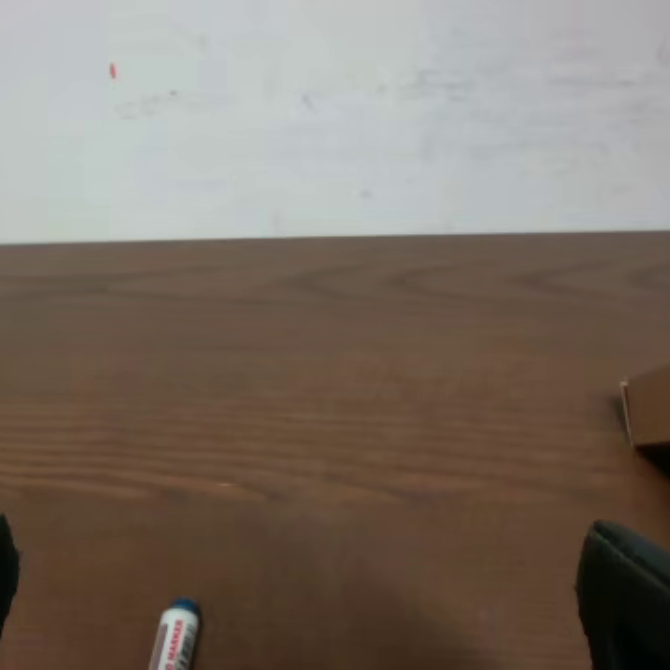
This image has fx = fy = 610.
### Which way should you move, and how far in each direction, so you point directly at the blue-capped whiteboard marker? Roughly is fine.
2 inches to the left, 6 inches down

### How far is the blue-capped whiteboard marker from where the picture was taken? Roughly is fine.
approx. 10 inches

